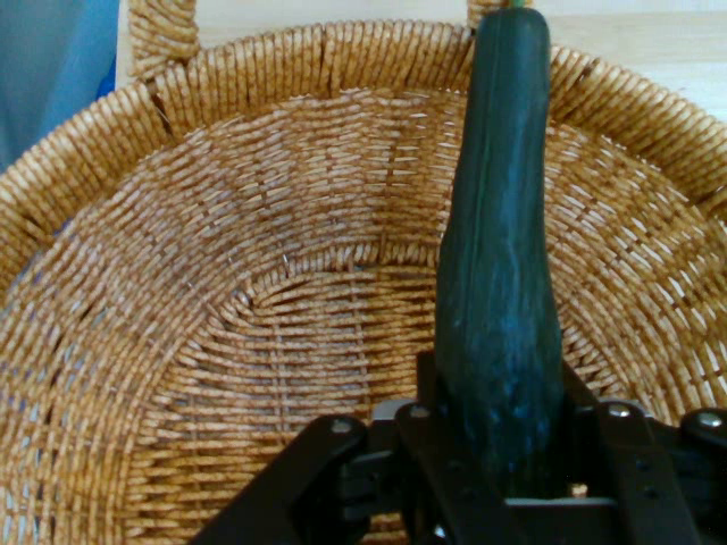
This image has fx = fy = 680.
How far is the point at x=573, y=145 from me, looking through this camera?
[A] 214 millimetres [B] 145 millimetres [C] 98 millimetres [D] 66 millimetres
[A]
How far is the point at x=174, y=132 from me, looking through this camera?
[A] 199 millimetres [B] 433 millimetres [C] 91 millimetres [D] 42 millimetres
[A]
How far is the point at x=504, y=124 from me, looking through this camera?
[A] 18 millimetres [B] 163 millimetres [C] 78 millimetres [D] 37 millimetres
[B]
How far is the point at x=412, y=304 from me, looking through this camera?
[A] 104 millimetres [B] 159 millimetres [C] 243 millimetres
[C]
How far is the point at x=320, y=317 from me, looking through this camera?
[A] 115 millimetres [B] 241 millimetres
[B]
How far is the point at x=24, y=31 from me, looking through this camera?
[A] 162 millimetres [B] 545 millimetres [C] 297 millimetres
[B]
